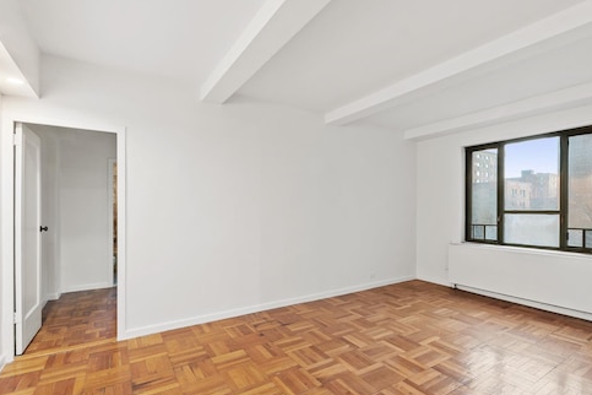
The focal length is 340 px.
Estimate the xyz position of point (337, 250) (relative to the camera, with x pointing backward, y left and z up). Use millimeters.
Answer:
(-4817, -610, -776)

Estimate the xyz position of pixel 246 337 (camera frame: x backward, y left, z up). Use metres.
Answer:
(-3.30, 0.48, -1.39)

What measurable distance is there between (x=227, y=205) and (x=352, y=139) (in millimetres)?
2168

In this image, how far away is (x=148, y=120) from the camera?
3.60 metres

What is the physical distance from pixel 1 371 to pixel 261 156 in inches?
119

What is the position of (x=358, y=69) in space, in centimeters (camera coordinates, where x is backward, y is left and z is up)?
(-326, -60, 120)

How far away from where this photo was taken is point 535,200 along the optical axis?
170 inches

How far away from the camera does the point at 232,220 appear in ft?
13.1

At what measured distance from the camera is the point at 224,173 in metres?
3.96

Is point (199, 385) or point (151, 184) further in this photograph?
point (151, 184)

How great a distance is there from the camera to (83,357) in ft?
9.82

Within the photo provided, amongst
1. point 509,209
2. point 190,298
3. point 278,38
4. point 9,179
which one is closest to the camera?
point 278,38

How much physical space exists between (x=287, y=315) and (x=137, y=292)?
161cm

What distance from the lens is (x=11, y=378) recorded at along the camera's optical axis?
105 inches

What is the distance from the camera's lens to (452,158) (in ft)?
17.2

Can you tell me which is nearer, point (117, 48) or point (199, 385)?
point (199, 385)

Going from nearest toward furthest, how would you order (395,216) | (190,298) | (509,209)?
(190,298), (509,209), (395,216)

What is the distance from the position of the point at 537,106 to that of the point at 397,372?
11.0 ft

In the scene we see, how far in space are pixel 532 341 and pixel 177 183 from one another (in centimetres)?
388

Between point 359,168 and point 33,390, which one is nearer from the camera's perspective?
point 33,390

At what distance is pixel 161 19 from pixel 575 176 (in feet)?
15.3

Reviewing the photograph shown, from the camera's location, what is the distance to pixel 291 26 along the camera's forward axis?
2294mm

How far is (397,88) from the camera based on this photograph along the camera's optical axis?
3.53 m
